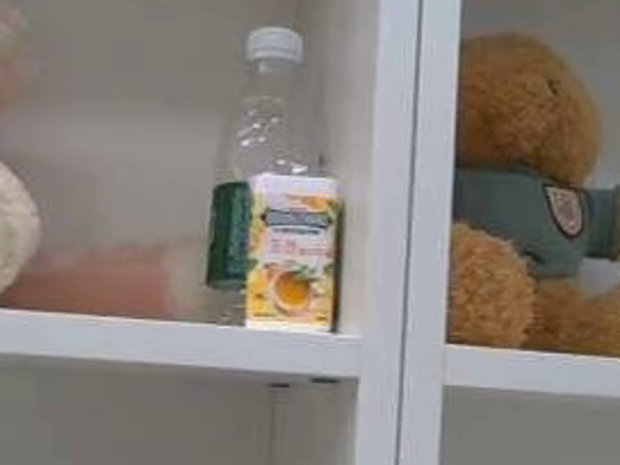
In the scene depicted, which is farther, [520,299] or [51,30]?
[51,30]

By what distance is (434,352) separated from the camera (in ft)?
1.199

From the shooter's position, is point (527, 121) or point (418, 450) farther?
point (527, 121)

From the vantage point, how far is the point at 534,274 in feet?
1.710

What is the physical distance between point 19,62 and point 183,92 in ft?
0.459

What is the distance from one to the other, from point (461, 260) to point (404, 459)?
0.109 m

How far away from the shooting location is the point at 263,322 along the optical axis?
0.397m

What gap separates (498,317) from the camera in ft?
1.333

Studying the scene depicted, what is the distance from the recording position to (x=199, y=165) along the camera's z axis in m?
0.584

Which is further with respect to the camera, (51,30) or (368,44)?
(51,30)

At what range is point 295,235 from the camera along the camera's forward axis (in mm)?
407

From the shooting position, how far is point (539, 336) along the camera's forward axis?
48.9 centimetres

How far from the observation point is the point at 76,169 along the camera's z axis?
0.562m

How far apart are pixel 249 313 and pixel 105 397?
0.201 m

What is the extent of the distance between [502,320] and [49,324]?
22.4cm

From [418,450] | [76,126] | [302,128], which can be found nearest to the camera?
[418,450]

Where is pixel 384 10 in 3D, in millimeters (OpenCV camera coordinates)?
(35, -103, 383)

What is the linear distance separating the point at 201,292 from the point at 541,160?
0.819 ft

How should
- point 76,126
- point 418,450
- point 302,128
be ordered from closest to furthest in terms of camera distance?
point 418,450 < point 302,128 < point 76,126

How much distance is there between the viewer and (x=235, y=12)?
0.601 m

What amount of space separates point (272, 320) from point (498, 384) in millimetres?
115

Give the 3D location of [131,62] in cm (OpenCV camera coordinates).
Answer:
(-13.0, -12.2, 58.1)

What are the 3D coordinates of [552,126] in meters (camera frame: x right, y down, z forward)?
(0.161, -0.069, 0.536)
